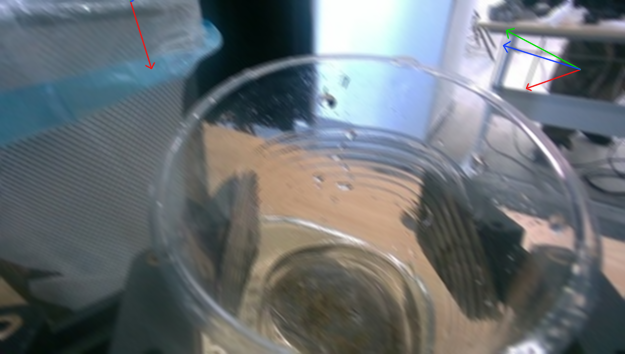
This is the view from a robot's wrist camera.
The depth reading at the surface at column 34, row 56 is 16.0 centimeters.
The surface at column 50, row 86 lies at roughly 16.9 centimeters from the camera.
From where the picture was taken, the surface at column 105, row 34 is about 17.7 centimeters away.
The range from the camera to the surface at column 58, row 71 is 16.8 centimeters.
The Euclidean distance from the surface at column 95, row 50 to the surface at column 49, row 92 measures 3.2 centimeters.
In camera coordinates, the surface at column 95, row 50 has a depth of 17.6 centimeters.
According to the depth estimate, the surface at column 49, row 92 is 17.0 centimeters from the camera.
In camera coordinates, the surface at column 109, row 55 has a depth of 18.2 centimeters.
